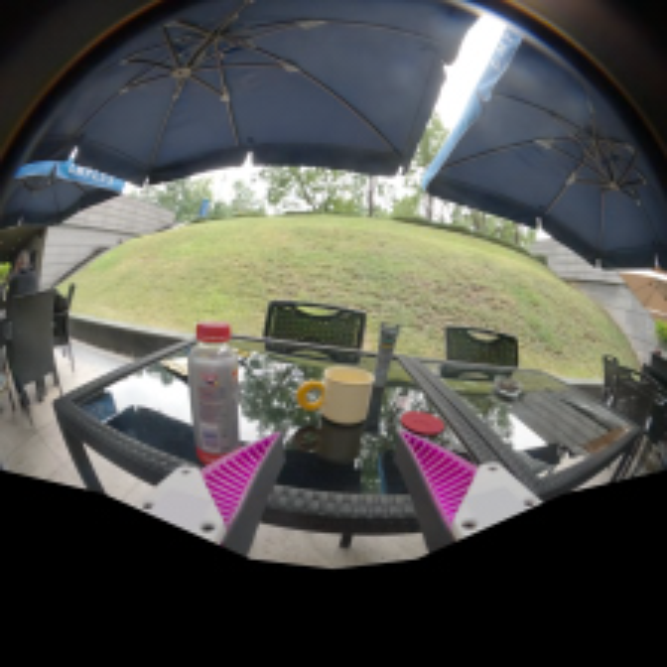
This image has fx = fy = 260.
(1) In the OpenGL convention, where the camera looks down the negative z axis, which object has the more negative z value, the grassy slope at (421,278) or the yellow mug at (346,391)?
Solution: the grassy slope
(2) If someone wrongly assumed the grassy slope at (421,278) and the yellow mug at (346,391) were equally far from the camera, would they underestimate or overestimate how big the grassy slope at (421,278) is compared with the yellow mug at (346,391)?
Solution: underestimate
